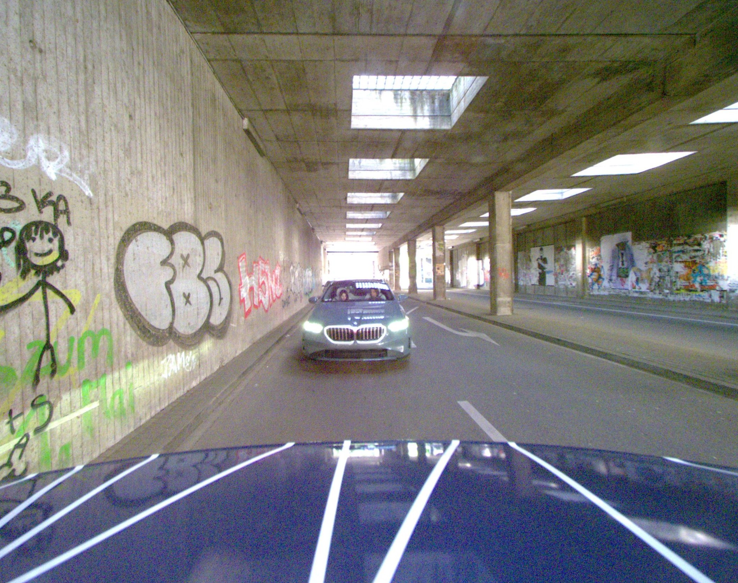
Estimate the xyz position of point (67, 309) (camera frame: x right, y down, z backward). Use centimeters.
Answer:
(-233, 13, -230)

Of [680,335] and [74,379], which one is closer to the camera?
[74,379]

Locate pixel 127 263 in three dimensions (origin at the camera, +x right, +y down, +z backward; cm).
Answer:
(-240, -28, -300)

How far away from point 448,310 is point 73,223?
12.8m

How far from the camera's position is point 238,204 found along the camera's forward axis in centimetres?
627

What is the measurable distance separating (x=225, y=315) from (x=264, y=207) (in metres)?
4.03

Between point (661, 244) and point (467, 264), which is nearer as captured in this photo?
point (661, 244)

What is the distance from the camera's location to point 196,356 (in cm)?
436

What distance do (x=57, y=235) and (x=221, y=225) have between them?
10.6ft

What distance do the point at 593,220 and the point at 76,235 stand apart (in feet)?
69.9

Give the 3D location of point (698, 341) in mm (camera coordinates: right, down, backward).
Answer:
(7382, 1111, -7841)

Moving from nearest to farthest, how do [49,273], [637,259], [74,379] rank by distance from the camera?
[49,273] → [74,379] → [637,259]

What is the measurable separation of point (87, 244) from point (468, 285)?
117ft

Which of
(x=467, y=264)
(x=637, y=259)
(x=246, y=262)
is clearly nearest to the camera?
(x=246, y=262)

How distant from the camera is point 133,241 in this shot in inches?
121

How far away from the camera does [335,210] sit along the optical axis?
15.5 meters

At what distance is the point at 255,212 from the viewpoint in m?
7.52

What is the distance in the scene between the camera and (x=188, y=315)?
421cm

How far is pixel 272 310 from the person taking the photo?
30.3 ft

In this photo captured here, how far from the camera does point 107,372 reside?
2.71 metres

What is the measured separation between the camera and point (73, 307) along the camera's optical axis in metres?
2.38

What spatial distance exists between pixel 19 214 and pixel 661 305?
19.2 meters

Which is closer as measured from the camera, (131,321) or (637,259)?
(131,321)
